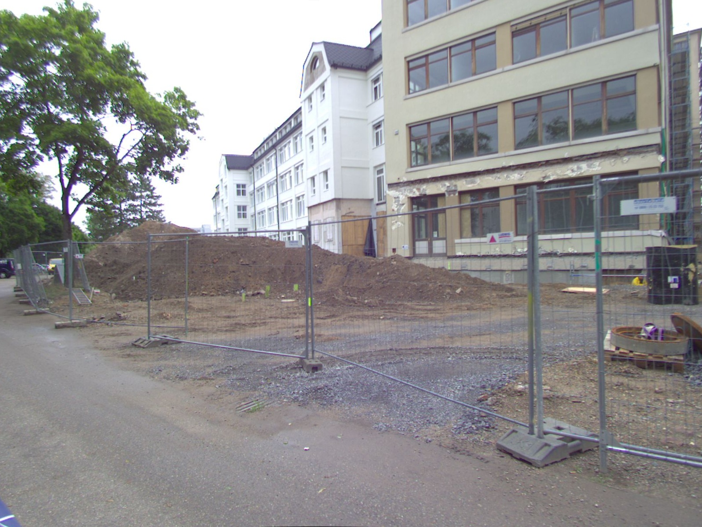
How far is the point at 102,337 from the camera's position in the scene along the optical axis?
8828 millimetres

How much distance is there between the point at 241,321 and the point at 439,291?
655 centimetres

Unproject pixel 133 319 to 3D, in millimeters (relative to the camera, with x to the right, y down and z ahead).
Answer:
(-5759, 1449, 11159)

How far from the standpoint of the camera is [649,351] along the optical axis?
215 inches

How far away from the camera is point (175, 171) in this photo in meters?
16.8

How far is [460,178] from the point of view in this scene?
24.6 metres

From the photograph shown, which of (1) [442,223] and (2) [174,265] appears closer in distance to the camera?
(2) [174,265]

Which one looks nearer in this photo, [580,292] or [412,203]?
[580,292]

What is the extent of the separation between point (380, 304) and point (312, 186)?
31.6 metres

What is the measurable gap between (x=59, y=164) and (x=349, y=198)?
24761 mm

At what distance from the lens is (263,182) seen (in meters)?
69.8

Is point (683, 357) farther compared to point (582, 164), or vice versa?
point (582, 164)

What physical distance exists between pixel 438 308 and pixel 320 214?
30044 millimetres

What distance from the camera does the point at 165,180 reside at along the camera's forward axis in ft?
55.4

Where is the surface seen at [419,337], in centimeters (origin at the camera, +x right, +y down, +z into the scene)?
(127, 134, 832)

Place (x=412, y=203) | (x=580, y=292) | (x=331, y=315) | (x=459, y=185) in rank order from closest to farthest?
(x=331, y=315)
(x=580, y=292)
(x=459, y=185)
(x=412, y=203)

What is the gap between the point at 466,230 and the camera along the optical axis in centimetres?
2473

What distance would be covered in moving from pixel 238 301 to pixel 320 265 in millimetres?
4123

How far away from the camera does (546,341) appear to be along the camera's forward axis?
7.74 meters

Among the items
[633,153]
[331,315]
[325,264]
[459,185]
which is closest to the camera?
[331,315]

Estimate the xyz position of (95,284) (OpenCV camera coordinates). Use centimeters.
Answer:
(-1231, 97, 2025)

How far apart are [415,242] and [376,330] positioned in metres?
17.5

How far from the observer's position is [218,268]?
17157 millimetres
